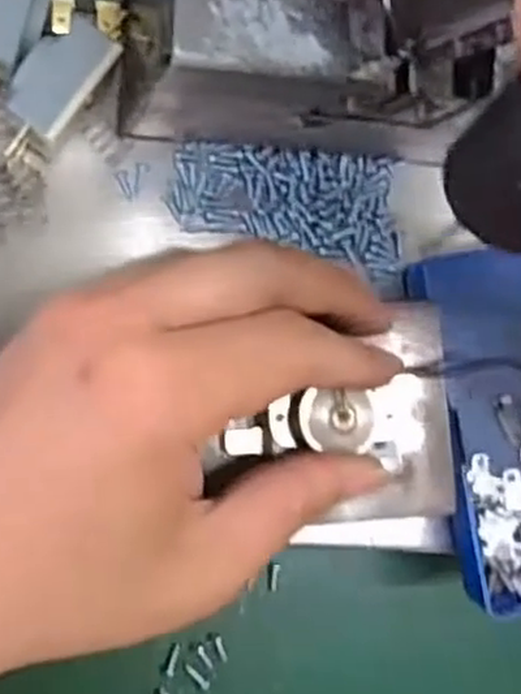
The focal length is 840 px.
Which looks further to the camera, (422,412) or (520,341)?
(520,341)

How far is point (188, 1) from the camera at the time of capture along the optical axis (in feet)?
0.624

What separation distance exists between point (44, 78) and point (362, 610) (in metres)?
0.210

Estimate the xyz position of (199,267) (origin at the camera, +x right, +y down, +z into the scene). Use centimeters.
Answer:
(-1.5, -2.0, 21.0)

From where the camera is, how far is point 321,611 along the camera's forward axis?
0.311 meters

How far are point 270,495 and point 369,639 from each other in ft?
0.362

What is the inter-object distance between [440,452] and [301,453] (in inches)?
2.17

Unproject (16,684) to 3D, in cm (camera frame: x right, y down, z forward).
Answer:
(-9.4, 12.8, 32.6)

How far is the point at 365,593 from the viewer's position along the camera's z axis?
1.032 ft

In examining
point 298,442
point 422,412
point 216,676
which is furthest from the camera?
point 216,676

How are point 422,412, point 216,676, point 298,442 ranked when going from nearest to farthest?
point 298,442, point 422,412, point 216,676

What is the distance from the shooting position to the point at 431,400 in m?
0.269

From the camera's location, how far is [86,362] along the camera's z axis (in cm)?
19.2

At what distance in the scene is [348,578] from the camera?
0.314 meters

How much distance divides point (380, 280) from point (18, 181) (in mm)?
124

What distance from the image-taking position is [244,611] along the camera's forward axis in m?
0.302

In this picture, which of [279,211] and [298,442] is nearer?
[298,442]

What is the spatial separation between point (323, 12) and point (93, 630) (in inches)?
6.32

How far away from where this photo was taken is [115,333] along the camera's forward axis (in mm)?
194

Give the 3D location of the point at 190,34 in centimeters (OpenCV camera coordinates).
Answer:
(-1.6, -7.3, 19.0)

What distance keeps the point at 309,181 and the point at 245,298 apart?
3.36 inches

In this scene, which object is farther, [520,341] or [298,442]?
[520,341]

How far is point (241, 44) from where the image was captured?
0.639ft
